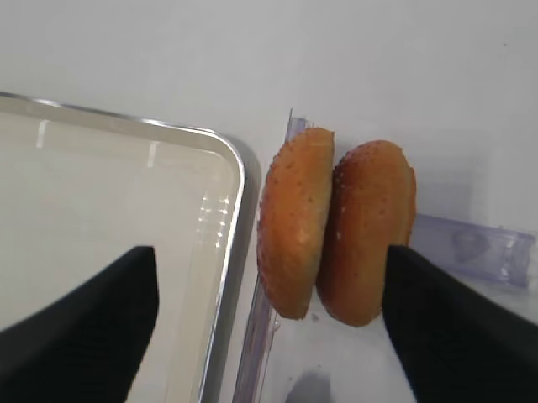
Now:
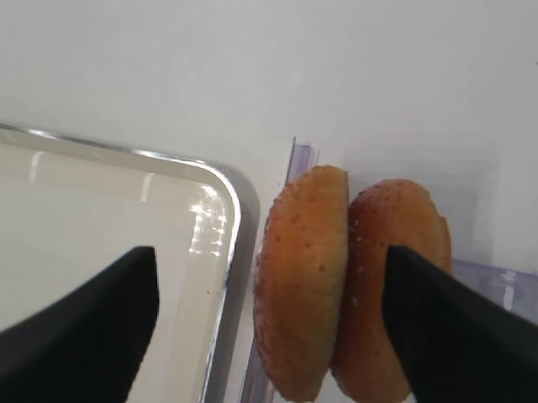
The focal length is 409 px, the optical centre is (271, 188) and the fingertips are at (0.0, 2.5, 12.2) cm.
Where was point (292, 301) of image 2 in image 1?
[286, 232]
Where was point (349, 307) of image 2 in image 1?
[333, 240]
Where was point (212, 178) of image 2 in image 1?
[219, 145]
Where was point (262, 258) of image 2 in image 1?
[264, 198]
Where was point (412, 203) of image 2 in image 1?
[386, 156]
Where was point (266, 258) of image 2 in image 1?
[267, 197]
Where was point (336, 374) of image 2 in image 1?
[324, 301]
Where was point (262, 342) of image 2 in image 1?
[264, 265]
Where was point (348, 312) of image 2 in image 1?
[333, 244]
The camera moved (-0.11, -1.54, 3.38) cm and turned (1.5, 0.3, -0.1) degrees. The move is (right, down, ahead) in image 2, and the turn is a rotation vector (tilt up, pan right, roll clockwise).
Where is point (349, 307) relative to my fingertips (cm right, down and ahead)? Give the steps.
Match in image 1: (333, 240)
Lens distortion: small
Without the rotation = (333, 240) rotated by (-1.5, -0.3, 0.1) degrees = (331, 251)
Disparity in y = 251 - 307 = -56 px
Pixels from centre = 251 - 188 = 63 px
Depth = (focal length × move down - pixels from centre × move ahead) / disparity = (409 × (-1.54) - 63 × 3.38) / (-56) = (-629.86 - 212.94) / (-56) = -842.8 / (-56) = 15.0 cm
Right of the camera = (x - centre x) × depth / focal length = (349 - 271) × 15.0 / 409 = 2.9 cm
Down from the camera = (y - centre y) × depth / focal length = (307 - 188) × 15.0 / 409 = 4.4 cm
From the fingertips = (right, down, depth) - fingertips = (2.9, 4.4, 15.0) - (0.0, 2.5, 12.2) = (2.9, 1.9, 2.8) cm
Would closing now pinch that exact spot? no
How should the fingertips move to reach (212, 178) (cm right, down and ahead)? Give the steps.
Match in image 1: (219, 145)
Lens distortion: small
Without the rotation = (219, 145) rotated by (-1.5, -0.3, 0.1) degrees = (217, 156)
Disparity in y = 156 - 178 = -22 px
Pixels from centre = 156 - 188 = -32 px
Depth = (focal length × move down - pixels from centre × move ahead) / disparity = (409 × (-1.54) - (-32) × 3.38) / (-22) = (-629.86 - (-108.16)) / (-22) = -521.7 / (-22) = 23.7 cm
Right of the camera = (x - centre x) × depth / focal length = (212 - 271) × 23.7 / 409 = -3.4 cm
Down from the camera = (y - centre y) × depth / focal length = (178 - 188) × 23.7 / 409 = -0.6 cm
From the fingertips = (right, down, depth) - fingertips = (-3.4, -0.6, 23.7) - (0.0, 2.5, 12.2) = (-3.4, -3.1, 11.5) cm
Would closing now pinch that exact spot? no
